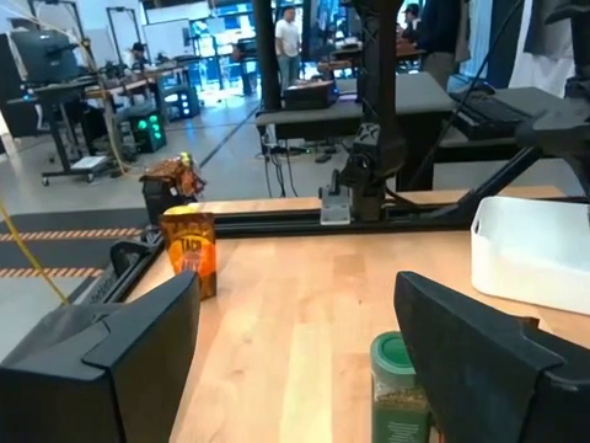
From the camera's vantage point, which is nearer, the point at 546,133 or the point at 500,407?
the point at 500,407

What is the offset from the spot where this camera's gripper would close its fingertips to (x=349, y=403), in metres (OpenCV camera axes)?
(0.051, 0.153, 0.274)

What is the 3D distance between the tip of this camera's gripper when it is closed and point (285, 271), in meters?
0.501

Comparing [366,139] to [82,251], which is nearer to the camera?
[366,139]

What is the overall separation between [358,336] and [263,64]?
2.494 feet

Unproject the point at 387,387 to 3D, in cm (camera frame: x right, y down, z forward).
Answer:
(6.5, 11.7, 28.7)

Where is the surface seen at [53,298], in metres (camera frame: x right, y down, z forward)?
(-1.457, 0.463, 2.271)

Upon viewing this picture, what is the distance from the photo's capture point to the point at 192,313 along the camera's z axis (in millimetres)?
92

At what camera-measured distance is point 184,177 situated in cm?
294.9

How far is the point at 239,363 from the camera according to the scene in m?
0.440

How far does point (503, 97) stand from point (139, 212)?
2975 millimetres

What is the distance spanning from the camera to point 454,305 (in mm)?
86

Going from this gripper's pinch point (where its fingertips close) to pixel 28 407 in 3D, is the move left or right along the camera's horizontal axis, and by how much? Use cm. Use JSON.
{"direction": "left", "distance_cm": 2.8}

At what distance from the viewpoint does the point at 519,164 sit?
62.7cm

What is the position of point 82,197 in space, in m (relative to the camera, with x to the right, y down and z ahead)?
(-2.168, -0.246, 3.893)

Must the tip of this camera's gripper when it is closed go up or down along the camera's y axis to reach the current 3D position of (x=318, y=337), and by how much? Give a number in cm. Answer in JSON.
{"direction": "down", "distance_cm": 11.6}

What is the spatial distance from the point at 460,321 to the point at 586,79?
1.454ft

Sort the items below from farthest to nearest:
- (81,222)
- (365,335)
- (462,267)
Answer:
(81,222), (462,267), (365,335)

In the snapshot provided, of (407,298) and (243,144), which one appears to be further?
(243,144)

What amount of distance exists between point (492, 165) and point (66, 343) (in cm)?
101.5

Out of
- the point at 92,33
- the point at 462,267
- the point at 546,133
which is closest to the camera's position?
the point at 546,133

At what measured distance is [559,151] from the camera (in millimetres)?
420

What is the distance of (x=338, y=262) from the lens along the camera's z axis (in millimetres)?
619

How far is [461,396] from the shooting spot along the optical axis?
0.082 m

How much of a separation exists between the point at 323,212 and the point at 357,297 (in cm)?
23.4

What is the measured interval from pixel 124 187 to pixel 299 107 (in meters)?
3.519

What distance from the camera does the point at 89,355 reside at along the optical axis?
59 mm
